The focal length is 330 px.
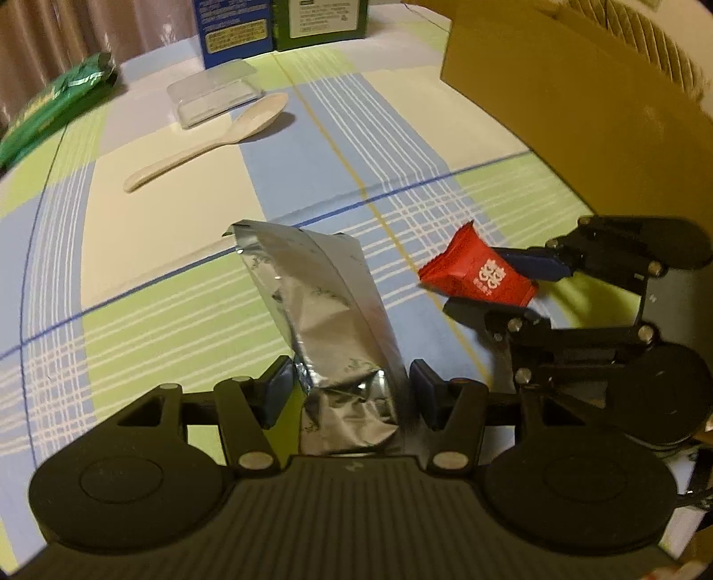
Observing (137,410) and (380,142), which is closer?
(137,410)

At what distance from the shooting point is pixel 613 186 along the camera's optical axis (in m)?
0.205

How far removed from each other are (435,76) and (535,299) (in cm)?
28.1

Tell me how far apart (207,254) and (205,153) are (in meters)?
0.104

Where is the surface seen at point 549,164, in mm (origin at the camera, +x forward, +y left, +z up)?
(260, -184, 113)

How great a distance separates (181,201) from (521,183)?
27.0 cm

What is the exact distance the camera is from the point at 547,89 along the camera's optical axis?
213 millimetres

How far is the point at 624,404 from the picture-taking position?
83mm

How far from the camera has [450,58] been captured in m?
0.287

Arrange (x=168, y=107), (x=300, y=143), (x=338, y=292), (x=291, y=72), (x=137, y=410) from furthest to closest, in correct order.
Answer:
(x=291, y=72) → (x=168, y=107) → (x=300, y=143) → (x=338, y=292) → (x=137, y=410)

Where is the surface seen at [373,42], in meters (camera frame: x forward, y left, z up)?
(0.360, -0.026, 0.326)

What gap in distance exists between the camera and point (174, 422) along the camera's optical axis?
0.228ft

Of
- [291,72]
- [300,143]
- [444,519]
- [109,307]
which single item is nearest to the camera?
[444,519]

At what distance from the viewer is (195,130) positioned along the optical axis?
9.95 inches

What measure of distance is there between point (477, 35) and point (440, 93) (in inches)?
3.16

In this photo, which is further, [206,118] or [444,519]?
[206,118]

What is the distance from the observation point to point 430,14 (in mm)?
460

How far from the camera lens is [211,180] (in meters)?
0.224

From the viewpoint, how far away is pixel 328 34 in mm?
337

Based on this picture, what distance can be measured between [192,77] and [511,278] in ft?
1.252

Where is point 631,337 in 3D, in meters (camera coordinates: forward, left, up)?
(0.097, -0.110, -0.021)

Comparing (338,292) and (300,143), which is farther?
(300,143)

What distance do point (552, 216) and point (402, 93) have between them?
189mm
